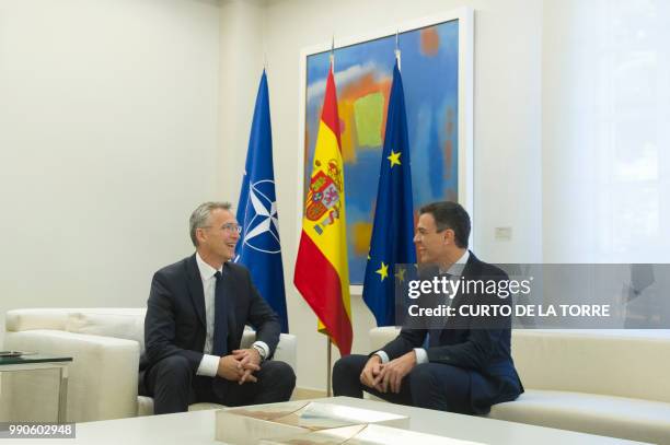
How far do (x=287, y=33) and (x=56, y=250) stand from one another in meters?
2.24

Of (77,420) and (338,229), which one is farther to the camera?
(338,229)

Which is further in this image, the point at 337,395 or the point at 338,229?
the point at 338,229

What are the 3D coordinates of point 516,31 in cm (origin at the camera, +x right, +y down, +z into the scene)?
(101, -107, 444)

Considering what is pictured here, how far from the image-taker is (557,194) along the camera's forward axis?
4195 millimetres

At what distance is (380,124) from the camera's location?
16.4 feet

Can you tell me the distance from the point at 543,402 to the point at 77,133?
135 inches

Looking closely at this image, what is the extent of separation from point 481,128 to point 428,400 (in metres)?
2.05

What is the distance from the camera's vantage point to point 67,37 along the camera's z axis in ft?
16.5

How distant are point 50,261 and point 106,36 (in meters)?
1.52

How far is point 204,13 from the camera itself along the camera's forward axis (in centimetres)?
581

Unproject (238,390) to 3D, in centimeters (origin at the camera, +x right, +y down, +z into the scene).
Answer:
(-39, 67, 318)

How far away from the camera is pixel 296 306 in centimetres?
552

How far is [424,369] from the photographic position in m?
3.00

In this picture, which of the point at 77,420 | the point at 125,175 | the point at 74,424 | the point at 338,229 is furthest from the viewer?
the point at 125,175

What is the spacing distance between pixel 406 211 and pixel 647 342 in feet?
5.22

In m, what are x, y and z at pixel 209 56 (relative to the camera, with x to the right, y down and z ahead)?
(-0.92, -1.22, 5.82)

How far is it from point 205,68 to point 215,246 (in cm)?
267

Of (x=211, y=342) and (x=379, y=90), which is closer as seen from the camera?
(x=211, y=342)

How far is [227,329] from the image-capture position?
11.0 feet

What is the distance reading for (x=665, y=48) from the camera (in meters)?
3.86

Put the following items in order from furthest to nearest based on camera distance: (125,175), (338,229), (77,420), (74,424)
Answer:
(125,175) > (338,229) > (77,420) > (74,424)

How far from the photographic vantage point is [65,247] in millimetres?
4961
